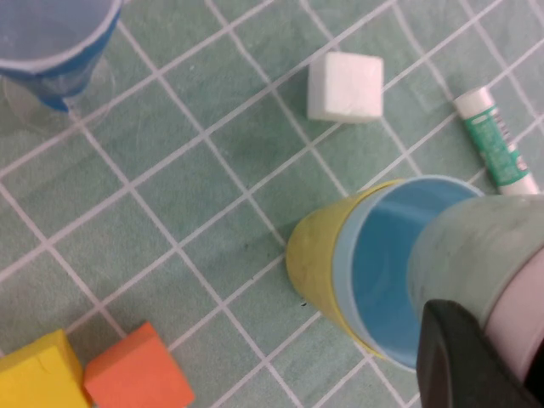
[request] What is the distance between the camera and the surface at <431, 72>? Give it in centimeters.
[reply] 34.4
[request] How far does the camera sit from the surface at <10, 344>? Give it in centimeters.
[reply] 25.8
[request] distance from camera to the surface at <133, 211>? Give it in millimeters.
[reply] 284
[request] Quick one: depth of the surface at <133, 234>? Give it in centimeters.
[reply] 28.1
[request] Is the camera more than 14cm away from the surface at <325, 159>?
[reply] yes
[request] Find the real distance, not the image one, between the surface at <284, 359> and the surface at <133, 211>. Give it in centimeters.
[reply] 12.0
